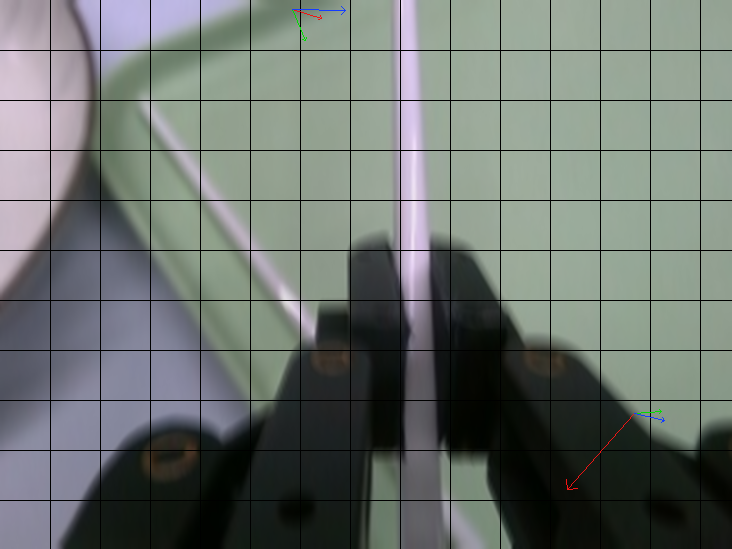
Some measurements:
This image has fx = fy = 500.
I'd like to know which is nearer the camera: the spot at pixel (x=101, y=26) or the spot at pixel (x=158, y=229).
spot at pixel (x=158, y=229)
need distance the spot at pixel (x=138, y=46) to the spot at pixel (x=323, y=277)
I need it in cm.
10.8
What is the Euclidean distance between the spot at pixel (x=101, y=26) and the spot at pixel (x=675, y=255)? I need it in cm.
21.8
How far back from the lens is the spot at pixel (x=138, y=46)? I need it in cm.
17.2
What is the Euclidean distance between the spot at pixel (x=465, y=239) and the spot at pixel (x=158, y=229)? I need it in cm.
9.6
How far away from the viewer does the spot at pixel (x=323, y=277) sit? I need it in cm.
15.1
